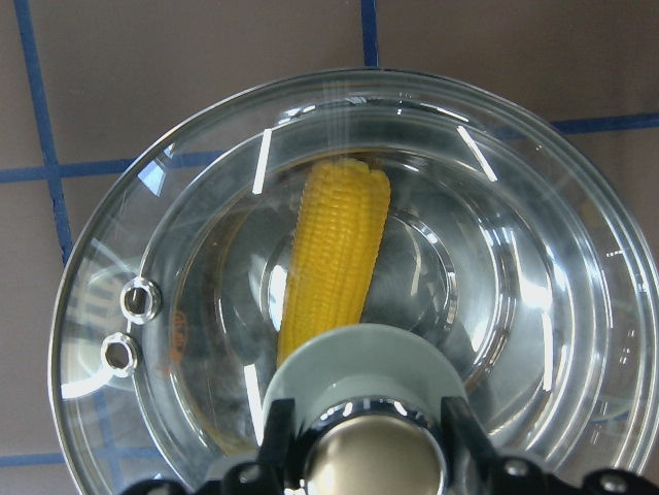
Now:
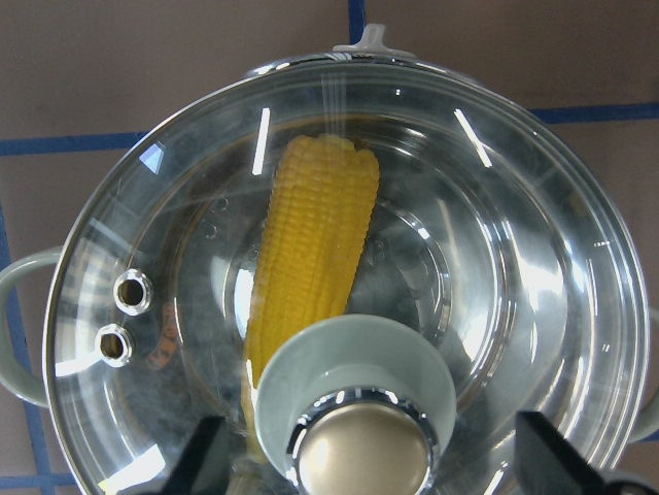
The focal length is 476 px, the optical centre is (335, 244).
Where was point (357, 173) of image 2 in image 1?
[371, 192]
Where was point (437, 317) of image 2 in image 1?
[445, 311]
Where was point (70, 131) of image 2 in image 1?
[125, 154]
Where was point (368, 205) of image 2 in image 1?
[381, 218]
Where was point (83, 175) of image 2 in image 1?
hidden
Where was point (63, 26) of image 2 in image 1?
[117, 64]
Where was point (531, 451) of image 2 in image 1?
on the gripper
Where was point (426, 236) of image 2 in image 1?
[435, 241]
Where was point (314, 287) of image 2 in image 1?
[337, 287]
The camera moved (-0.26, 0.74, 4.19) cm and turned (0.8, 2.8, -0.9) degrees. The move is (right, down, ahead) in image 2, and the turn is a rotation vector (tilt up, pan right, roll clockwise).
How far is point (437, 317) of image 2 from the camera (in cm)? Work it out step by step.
Match in image 1: (445, 311)
Lens distortion: small
Without the rotation = (445, 311) rotated by (-0.8, -2.8, 0.9) degrees = (420, 319)
Parallax in x = 420 - 437 = -17 px
Pixels from centre = 420 - 335 = 85 px
Depth = (focal length * move right - pixels from centre * move ahead) / parallax = (476 * (-0.26) - 85 * 4.19) / (-17) = (-123.76 - 356.15) / (-17) = -479.91 / (-17) = 28.2 cm
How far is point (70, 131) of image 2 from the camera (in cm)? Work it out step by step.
Match in image 1: (125, 154)
Lens distortion: small
Without the rotation = (125, 154) rotated by (-0.8, -2.8, 0.9) degrees = (99, 155)
Parallax in x = 99 - 70 = 29 px
Pixels from centre = 99 - 335 = -236 px
Depth = (focal length * move right - pixels from centre * move ahead) / parallax = (476 * (-0.26) - (-236) * 4.19) / 29 = (-123.76 - (-988.84)) / 29 = 865.08 / 29 = 29.8 cm
